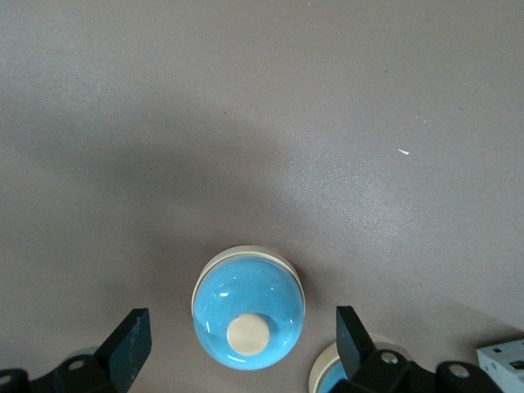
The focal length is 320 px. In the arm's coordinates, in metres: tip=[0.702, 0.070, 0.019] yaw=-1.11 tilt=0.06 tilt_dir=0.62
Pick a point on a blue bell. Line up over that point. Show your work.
Blue bell: at (248, 309)
Where the gripper would land: (243, 313)
Gap right in the image ~ 0.004 m
Gap up in the image ~ 0.008 m
Image right, in the arm's axes = (cos(yaw), sin(yaw)) = (cos(-1.11), sin(-1.11)) = (0.445, -0.896)
Image up, in the arm's axes = (-sin(yaw), cos(yaw)) = (0.896, 0.445)
Move = gap right * image right + gap up * image up = 0.004 * (0.445, -0.896) + 0.008 * (0.896, 0.445) = (0.009, 0.000) m
Goal = tip + move = (0.702, 0.070) + (0.009, 0.000) = (0.711, 0.070) m
Distance to move = sqrt(0.009**2 + 0.000**2) = 0.009 m
Lined up already (within 0.02 m)? 0.009 < 0.02, so yes
